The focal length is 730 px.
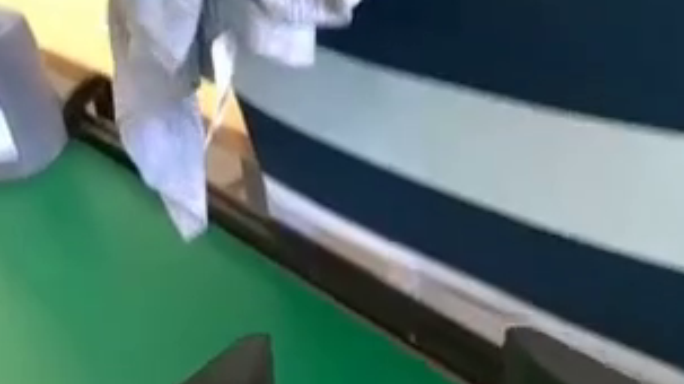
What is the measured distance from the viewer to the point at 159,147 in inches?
15.11

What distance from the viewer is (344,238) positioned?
1.611 feet

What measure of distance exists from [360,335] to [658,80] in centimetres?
24.3

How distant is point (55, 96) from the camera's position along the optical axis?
65.0cm

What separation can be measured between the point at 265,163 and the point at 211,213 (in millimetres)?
78

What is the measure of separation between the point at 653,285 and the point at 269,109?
244 mm

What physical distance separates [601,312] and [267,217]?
0.261 m

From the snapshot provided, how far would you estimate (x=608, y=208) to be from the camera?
0.315 m

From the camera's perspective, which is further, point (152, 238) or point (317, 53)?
point (152, 238)

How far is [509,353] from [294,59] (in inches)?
8.40

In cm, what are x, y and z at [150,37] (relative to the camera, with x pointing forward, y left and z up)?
(28.9, 7.6, 6.0)

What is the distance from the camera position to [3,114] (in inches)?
23.55

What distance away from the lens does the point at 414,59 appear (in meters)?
0.334

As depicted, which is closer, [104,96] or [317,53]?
[317,53]

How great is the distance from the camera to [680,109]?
266mm

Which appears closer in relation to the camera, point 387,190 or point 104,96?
point 387,190

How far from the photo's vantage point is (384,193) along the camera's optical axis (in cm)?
42.3

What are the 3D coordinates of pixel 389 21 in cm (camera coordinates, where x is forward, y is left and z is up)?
(32.9, -2.1, 7.5)

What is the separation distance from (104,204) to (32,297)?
118mm

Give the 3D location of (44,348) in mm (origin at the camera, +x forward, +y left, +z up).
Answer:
(444, 188, -99)

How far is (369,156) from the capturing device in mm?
410
